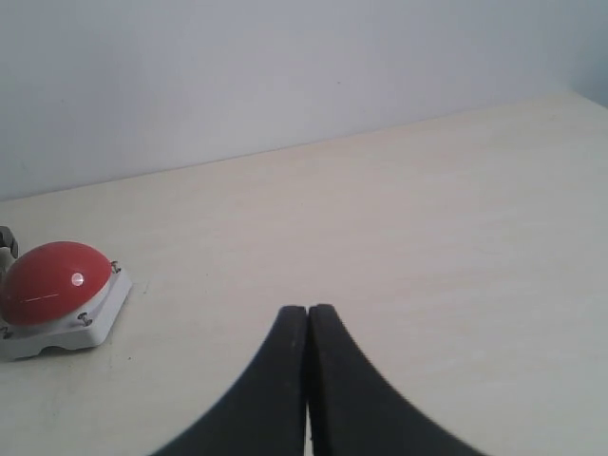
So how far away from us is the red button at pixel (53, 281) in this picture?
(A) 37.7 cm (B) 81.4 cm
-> (A)
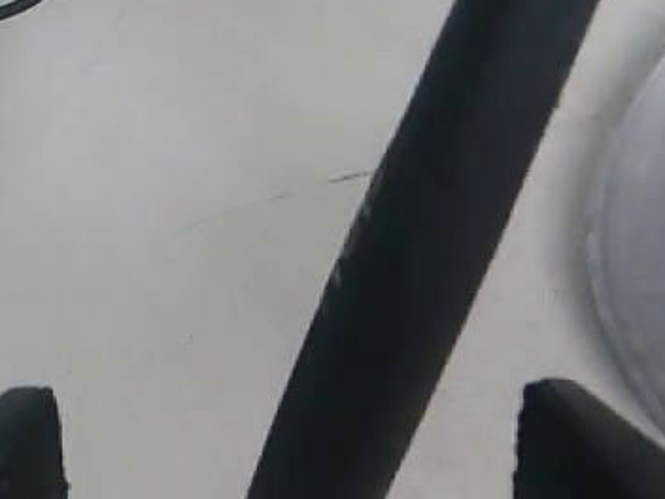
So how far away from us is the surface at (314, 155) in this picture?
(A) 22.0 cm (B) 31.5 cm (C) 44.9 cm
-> (C)
